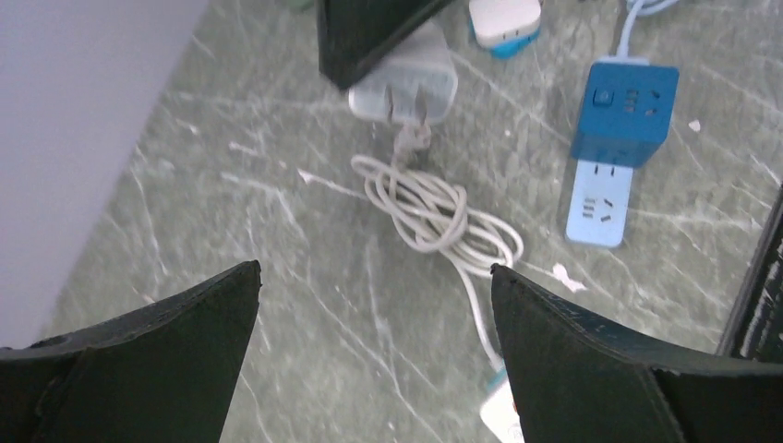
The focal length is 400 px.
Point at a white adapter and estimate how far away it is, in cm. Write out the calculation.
Position in the image: (504, 18)
Opposite edges: (472, 24), (539, 24)
Span in pixels = 539 - 472 = 67 px
Physical span ~ 6.5 cm
Depth = focal length * physical span / span in pixels = 400 * 6.5 / 67 = 38.8 cm
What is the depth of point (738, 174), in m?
0.33
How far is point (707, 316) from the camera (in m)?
0.32
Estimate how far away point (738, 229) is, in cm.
32.6
